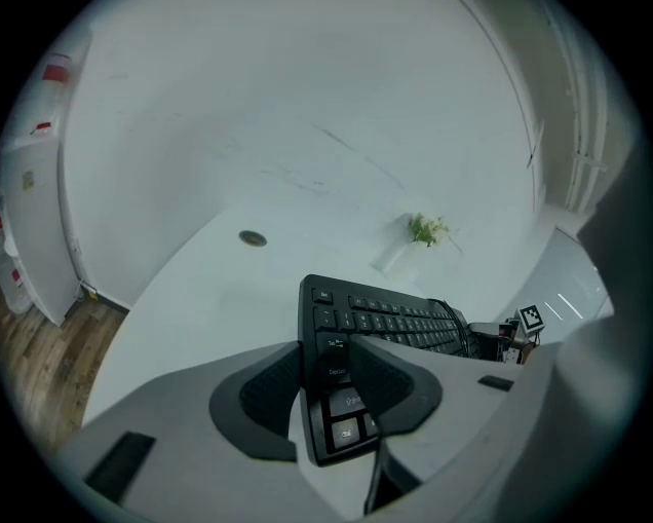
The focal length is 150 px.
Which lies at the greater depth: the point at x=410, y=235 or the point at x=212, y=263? the point at x=410, y=235
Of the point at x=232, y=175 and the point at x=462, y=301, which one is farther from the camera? the point at x=462, y=301
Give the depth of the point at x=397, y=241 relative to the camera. about 0.598m
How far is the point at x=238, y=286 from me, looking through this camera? about 0.226m
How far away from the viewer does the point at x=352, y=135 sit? about 0.361m
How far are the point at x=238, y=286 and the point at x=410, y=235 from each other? about 0.603m
